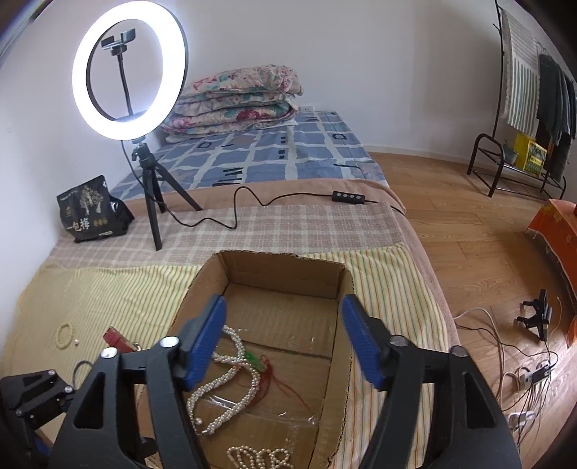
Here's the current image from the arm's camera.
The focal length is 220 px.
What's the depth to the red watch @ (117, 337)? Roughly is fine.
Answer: It's roughly 19 centimeters from the lens.
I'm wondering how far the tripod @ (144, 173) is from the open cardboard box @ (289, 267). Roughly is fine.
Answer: roughly 32 centimeters
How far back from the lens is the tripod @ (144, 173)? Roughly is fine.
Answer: Depth: 34 centimeters.
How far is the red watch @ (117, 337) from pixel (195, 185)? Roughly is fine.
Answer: Estimated: 49 centimeters.
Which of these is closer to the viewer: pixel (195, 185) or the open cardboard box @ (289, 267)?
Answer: I'd say the open cardboard box @ (289, 267).
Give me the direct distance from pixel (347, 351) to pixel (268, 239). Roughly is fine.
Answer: About 24 centimeters, straight-line.
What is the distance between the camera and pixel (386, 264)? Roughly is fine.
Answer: The camera is 30 centimeters from pixel (386, 264).
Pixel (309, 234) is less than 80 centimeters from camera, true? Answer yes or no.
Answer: yes
